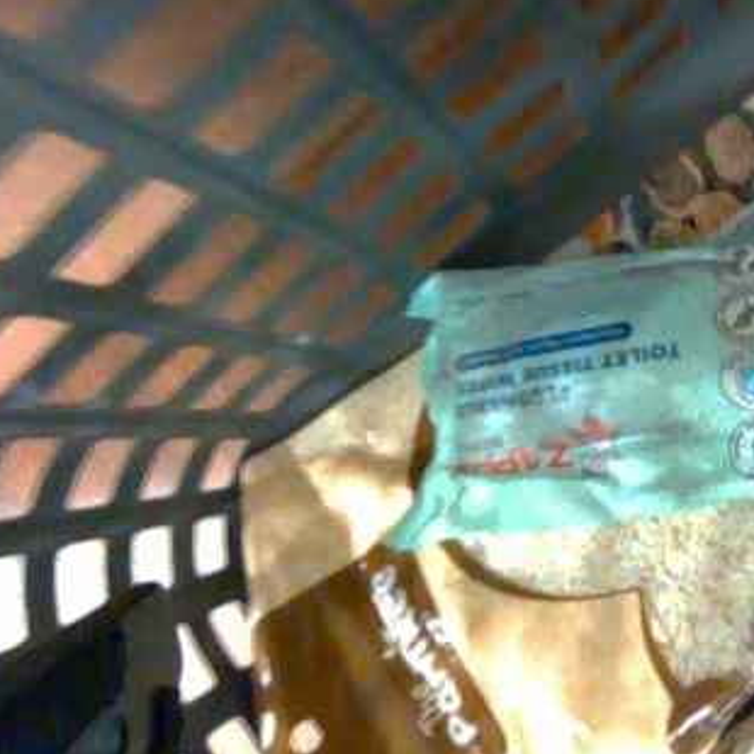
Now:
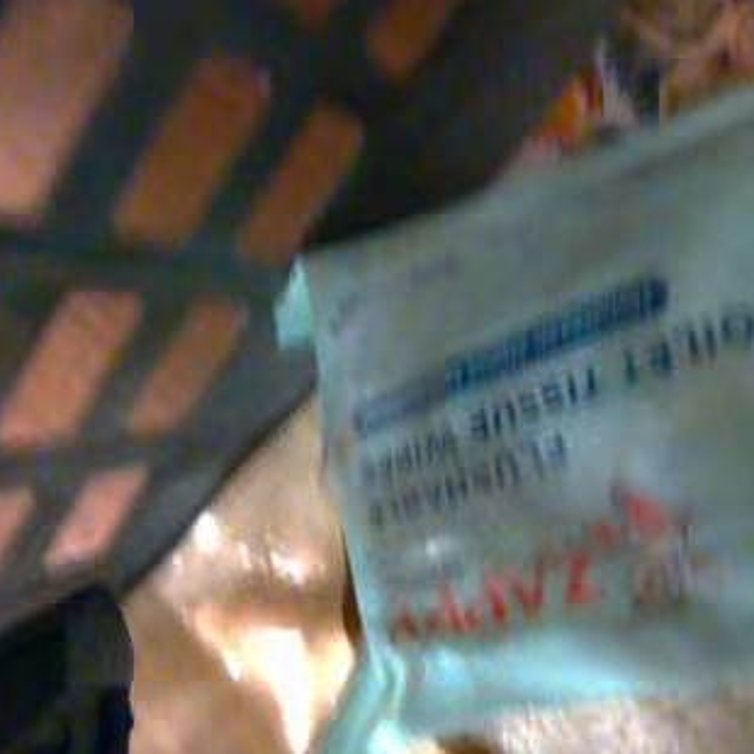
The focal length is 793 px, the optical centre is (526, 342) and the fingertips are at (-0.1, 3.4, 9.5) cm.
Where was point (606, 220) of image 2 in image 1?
[609, 291]
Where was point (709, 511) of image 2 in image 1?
[627, 431]
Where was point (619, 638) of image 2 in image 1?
[573, 486]
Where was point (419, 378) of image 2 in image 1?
[499, 346]
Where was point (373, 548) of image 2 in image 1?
[453, 428]
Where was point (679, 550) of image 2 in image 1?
[610, 447]
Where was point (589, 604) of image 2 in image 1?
[561, 468]
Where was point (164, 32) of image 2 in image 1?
[429, 155]
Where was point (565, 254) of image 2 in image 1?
[585, 302]
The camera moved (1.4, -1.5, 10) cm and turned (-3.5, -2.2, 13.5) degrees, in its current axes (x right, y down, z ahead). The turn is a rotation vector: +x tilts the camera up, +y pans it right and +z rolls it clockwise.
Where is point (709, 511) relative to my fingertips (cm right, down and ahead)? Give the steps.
Match in image 1: (627, 431)
Lens distortion: small
With the camera's turn undone = (627, 431) rotated by (3.5, 2.2, -13.5) degrees = (670, 353)
Parallax in y = 353 - 511 = -158 px
Pixels from centre = 353 - 342 = 11 px
Depth = (focal length * move down - pixels from centre * move ahead) / parallax = (793 * (-1.5) - 11 * 10) / (-158) = (-1189.5 - 110) / (-158) = -1299.5 / (-158) = 8.2 cm
Right of the camera = (x - centre x) * depth / focal length = (709 - 526) * 8.2 / 793 = 1.9 cm
Down from the camera = (y - centre y) * depth / focal length = (511 - 342) * 8.2 / 793 = 1.7 cm
Offset = (right, down, depth) - fingertips = (1.9, 1.7, 8.2) - (-0.1, 3.4, 9.5) = (2.0, -1.7, -1.3) cm
Between the fingers? no
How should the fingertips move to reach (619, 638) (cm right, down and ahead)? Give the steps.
Match in image 1: (573, 486)
Lens distortion: small
With the camera's turn undone = (573, 486) rotated by (3.5, 2.2, -13.5) degrees = (629, 419)
Parallax in y = 419 - 638 = -219 px
Pixels from centre = 419 - 342 = 77 px
Depth = (focal length * move down - pixels from centre * move ahead) / parallax = (793 * (-1.5) - 77 * 10) / (-219) = (-1189.5 - 770) / (-219) = -1959.5 / (-219) = 8.9 cm
Right of the camera = (x - centre x) * depth / focal length = (619 - 526) * 8.9 / 793 = 1.0 cm
Down from the camera = (y - centre y) * depth / focal length = (638 - 342) * 8.9 / 793 = 3.3 cm
Offset = (right, down, depth) - fingertips = (1.0, 3.3, 8.9) - (-0.1, 3.4, 9.5) = (1.1, -0.1, -0.6) cm
Between the fingers? yes
